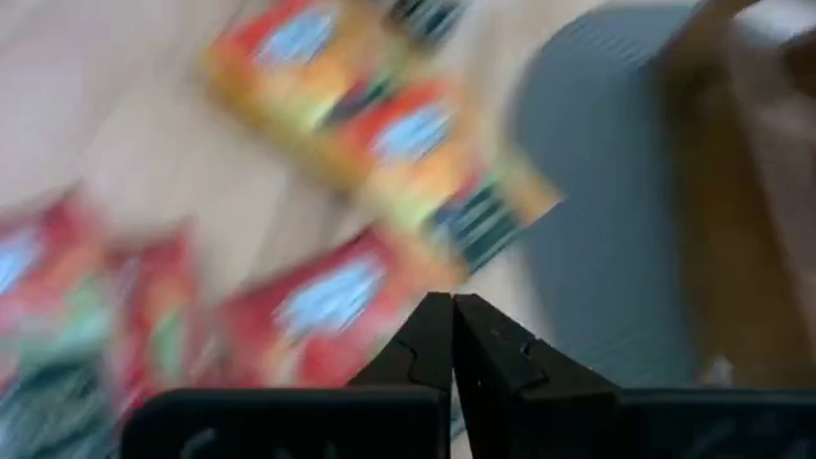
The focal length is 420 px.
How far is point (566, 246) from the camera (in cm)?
17.9
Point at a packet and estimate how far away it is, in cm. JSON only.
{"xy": [310, 324], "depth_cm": 13.4}
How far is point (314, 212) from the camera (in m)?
0.16
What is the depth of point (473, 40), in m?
0.23
